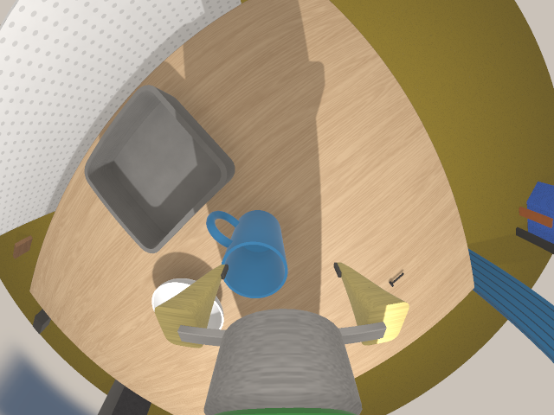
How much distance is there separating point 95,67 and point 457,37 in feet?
7.536

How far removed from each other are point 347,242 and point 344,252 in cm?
1.8

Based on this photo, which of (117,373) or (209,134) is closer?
(209,134)

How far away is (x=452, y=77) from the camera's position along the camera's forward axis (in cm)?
109.2

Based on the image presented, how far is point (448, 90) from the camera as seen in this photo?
3.676 feet

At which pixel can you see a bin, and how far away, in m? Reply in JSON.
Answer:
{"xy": [156, 168], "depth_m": 0.285}

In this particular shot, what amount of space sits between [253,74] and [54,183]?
0.813 m

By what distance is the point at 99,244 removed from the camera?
12.36 inches

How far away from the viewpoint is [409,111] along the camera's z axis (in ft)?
0.922

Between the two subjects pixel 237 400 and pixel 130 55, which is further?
pixel 130 55

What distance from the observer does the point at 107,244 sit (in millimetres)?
315

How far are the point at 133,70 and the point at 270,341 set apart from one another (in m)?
0.712

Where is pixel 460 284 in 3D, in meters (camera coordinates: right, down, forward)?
(0.440, 0.186, 0.381)

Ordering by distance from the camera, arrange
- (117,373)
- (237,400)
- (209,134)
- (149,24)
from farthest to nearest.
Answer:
(117,373) > (149,24) > (209,134) > (237,400)

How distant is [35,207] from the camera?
0.467 m

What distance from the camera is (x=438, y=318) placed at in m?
0.404

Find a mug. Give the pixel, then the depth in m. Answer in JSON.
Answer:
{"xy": [252, 261], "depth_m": 0.293}

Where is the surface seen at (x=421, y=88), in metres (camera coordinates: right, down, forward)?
(0.975, -0.805, 1.123)

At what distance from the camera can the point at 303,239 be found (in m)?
0.326
